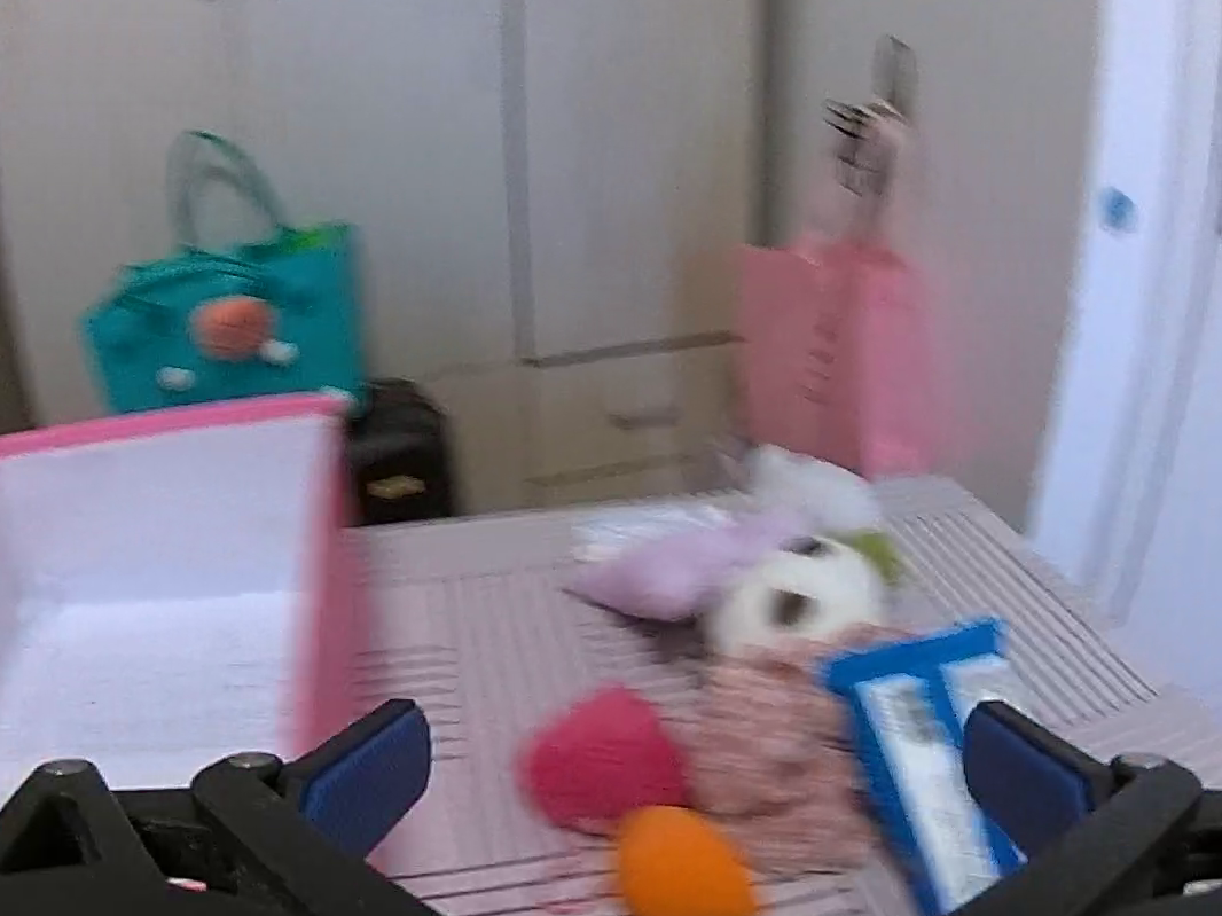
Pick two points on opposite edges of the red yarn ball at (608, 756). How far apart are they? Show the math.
Actual size ≈ 6.0 cm
Edges: (518, 783), (673, 738)
Apparent size = √((673 - 518)² + (783 - 738)²) = 161 px
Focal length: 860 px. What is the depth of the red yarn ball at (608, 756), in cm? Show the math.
Distance from the camera = focal length × actual size / apparent size = 860 × 6.0 / 161 = 32.0 cm
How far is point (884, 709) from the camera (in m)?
0.294
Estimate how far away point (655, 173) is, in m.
1.121
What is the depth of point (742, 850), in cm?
28.7
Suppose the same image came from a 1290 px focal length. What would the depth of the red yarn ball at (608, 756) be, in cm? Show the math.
Distance from the camera = focal length × actual size / apparent size = 1290 × 6.0 / 161 = 48.1 cm
